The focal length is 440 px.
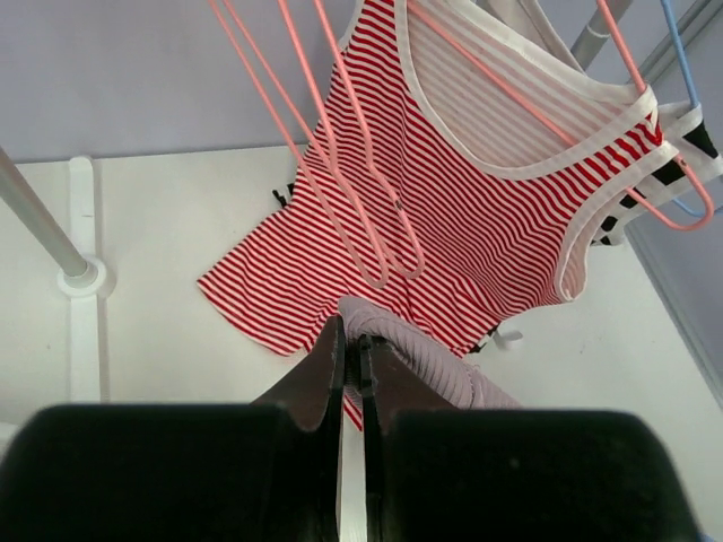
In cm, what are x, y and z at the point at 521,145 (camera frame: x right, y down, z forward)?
(13.8, -11.4, 38.3)

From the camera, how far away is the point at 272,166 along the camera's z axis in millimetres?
677

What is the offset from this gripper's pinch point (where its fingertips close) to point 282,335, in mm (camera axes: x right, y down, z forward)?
(-99, 57, 403)

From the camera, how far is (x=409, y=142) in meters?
0.473

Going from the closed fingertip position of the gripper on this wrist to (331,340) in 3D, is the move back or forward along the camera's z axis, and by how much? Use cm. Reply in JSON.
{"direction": "back", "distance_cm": 2.9}

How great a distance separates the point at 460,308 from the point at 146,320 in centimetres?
39.4

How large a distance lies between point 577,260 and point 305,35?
1.348 ft

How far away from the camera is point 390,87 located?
1.486 feet

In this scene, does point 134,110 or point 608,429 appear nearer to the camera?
point 608,429

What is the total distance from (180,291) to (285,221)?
0.166m

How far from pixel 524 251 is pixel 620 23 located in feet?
1.471

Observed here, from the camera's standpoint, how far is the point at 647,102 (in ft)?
0.945

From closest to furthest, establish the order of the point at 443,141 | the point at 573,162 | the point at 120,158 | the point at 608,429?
the point at 608,429
the point at 573,162
the point at 443,141
the point at 120,158

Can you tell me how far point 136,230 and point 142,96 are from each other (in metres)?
0.175

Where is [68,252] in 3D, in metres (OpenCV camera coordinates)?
(-0.319, -0.025, 0.472)

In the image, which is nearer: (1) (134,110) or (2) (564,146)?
(2) (564,146)

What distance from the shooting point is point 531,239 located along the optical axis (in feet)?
1.401

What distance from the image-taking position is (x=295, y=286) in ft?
1.931

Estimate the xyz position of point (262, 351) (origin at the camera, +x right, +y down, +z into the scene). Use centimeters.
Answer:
(-12.5, 9.5, 54.8)

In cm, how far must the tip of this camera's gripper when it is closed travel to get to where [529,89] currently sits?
29.6

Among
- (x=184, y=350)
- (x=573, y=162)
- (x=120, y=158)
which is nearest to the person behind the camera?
(x=573, y=162)

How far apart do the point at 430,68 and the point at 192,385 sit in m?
0.432

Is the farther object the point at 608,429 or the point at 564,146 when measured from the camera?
the point at 564,146

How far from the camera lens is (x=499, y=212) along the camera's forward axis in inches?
17.39

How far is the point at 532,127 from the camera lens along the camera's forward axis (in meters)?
0.366

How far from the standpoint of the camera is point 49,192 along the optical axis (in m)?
0.594

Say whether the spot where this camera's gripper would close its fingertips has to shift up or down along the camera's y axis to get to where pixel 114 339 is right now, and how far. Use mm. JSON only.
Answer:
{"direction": "down", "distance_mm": 58}
